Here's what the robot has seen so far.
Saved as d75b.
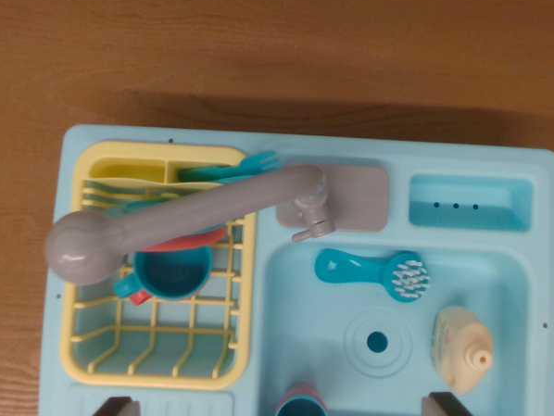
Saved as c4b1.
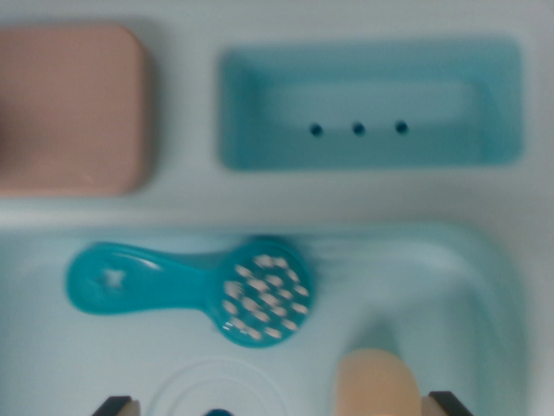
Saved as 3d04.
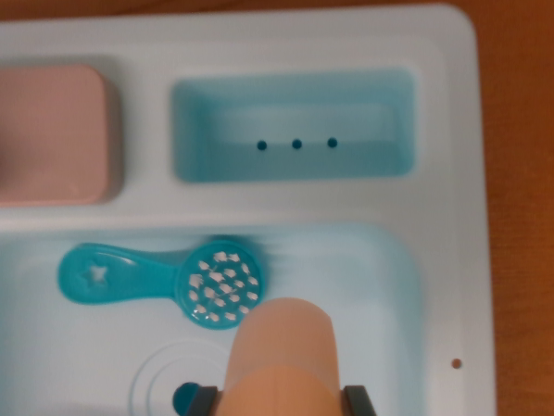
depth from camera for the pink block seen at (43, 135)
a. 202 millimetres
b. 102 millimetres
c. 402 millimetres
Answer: a
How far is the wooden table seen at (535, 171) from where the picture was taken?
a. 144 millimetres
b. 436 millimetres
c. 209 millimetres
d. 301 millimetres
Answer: d
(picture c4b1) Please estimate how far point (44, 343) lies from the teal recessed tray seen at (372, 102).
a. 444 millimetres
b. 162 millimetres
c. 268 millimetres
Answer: b
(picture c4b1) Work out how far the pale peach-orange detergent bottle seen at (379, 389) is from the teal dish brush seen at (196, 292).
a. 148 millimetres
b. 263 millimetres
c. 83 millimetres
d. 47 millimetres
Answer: c
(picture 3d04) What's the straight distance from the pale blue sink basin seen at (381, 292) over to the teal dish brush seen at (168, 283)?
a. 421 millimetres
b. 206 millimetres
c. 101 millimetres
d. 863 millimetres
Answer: c
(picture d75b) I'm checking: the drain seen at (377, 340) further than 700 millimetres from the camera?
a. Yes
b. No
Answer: b
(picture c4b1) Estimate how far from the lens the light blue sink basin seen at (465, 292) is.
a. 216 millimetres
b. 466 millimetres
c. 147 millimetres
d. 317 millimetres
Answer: a
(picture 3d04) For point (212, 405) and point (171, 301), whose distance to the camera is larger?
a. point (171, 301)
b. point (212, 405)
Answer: a
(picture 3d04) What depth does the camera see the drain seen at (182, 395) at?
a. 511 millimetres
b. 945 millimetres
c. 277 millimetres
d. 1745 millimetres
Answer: c
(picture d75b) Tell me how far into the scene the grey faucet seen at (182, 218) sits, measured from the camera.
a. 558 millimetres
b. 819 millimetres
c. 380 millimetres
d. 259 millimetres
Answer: d
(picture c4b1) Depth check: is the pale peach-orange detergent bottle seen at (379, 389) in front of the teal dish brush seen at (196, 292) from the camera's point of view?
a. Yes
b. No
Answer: a
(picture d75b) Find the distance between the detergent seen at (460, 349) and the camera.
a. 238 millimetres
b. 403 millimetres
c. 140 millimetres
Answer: b
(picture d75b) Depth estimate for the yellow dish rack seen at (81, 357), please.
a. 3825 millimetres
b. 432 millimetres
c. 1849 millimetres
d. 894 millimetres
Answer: b
